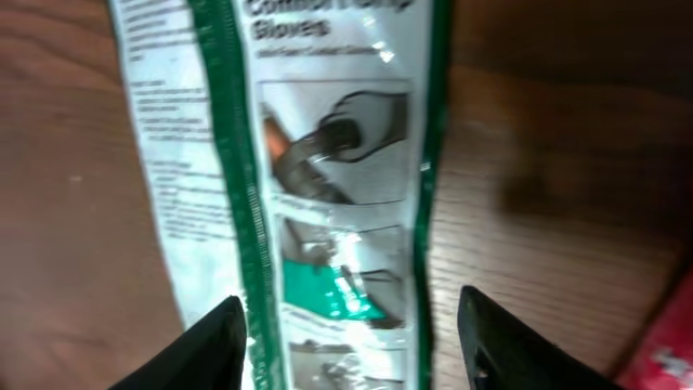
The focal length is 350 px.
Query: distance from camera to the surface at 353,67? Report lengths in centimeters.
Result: roughly 10 cm
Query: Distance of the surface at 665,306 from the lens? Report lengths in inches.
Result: roughly 4 in
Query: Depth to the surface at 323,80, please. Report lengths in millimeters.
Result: roughly 108 mm
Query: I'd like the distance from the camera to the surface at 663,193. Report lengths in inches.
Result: roughly 4 in
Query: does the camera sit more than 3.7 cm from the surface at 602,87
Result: yes
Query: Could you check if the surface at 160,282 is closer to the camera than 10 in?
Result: yes
